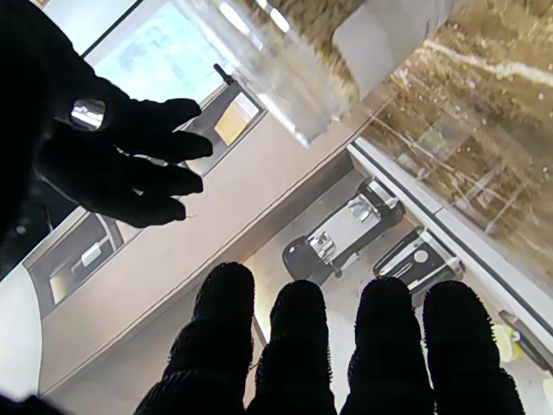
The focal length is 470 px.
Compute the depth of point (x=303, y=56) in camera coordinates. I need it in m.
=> About 0.118 metres
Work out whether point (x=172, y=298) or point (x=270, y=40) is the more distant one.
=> Point (x=172, y=298)
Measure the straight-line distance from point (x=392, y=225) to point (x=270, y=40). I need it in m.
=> About 0.687 metres
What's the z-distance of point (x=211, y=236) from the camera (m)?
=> About 0.922 metres
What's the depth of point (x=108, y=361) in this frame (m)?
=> About 0.912 metres
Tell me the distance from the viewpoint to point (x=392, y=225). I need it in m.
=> About 0.770 metres
